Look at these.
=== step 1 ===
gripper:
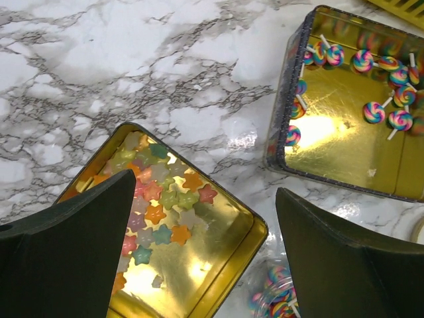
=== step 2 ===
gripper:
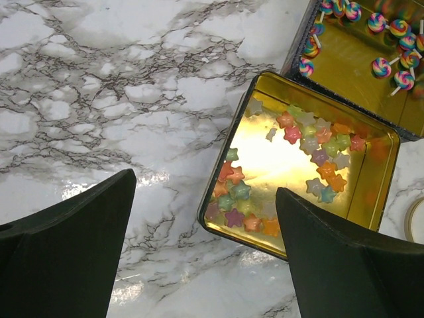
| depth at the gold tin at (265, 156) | 301 millimetres |
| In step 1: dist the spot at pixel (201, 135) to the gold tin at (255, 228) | 119 millimetres |
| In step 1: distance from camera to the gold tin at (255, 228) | 282 millimetres |
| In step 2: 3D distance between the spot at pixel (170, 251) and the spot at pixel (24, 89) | 232 millimetres |
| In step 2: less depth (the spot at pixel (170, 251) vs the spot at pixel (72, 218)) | the spot at pixel (72, 218) |
